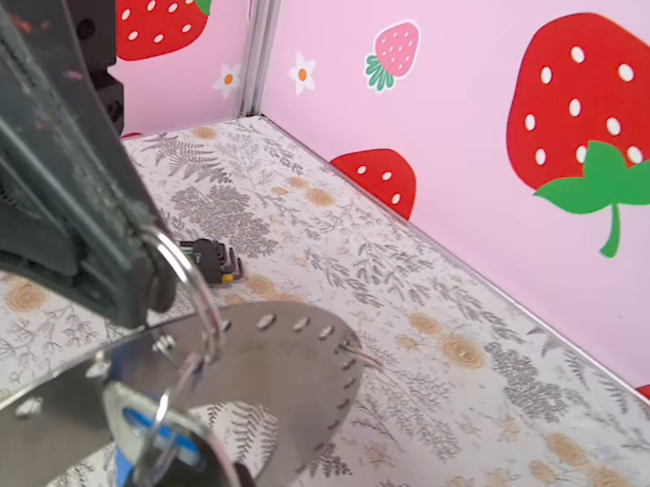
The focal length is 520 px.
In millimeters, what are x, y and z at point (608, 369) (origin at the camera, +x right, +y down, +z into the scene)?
(278, 118, 647)

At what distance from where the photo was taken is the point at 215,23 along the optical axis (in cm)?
80.3

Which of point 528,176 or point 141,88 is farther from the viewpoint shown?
point 141,88

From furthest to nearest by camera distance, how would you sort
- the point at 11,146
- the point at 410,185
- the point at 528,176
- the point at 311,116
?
the point at 311,116, the point at 410,185, the point at 528,176, the point at 11,146

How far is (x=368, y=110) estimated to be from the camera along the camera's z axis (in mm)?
772

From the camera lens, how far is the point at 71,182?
0.231ft

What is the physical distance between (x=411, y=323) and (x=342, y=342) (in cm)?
44.7

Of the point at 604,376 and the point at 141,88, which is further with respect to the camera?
the point at 141,88

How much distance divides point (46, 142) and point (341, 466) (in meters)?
0.41

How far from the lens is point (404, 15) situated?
69.9cm

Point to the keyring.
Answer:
[191, 464]

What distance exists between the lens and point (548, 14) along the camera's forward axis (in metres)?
0.59

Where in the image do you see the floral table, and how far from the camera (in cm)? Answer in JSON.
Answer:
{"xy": [455, 470], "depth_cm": 46.7}

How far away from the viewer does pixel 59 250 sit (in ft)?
0.26

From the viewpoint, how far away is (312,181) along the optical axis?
760mm

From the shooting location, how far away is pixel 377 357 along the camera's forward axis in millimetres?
534

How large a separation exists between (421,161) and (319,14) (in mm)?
262

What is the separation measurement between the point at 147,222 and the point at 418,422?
452 mm

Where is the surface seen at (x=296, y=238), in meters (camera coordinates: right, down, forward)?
(-0.040, -0.007, 0.647)
